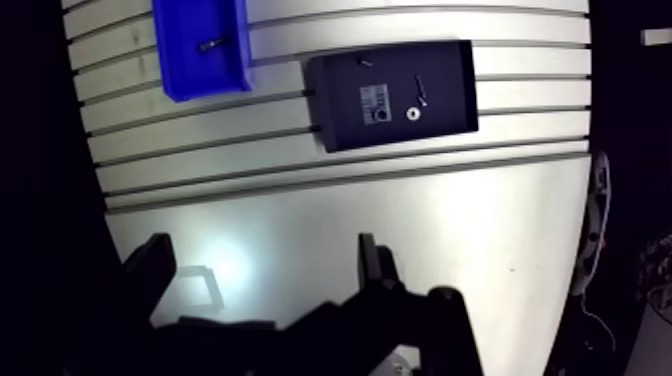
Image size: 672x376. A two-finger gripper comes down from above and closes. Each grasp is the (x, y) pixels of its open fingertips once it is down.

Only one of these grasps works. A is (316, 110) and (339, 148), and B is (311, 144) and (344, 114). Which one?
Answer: B

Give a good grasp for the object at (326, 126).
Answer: [[314, 143], [342, 116]]

